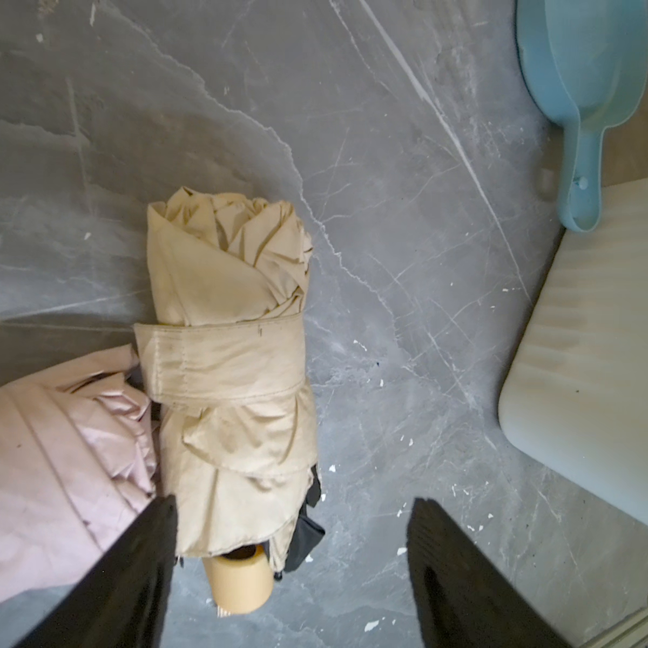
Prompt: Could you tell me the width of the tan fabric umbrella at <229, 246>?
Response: 6.6 centimeters

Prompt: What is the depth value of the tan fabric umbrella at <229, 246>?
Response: 13.1 centimeters

